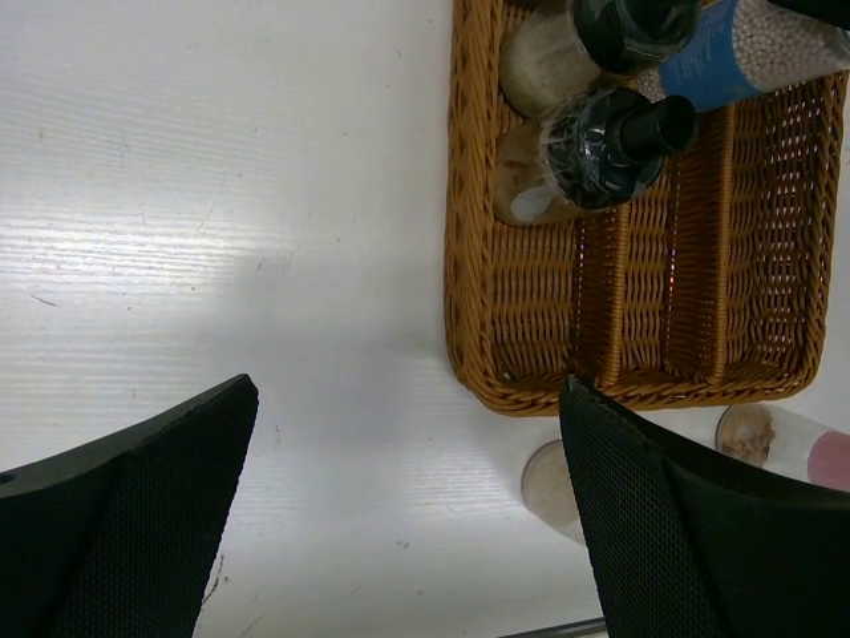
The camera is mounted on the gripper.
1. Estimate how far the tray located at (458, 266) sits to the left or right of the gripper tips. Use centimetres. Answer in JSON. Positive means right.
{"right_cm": 2.6}
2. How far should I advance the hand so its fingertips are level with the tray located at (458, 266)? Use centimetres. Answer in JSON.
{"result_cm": 15.2}
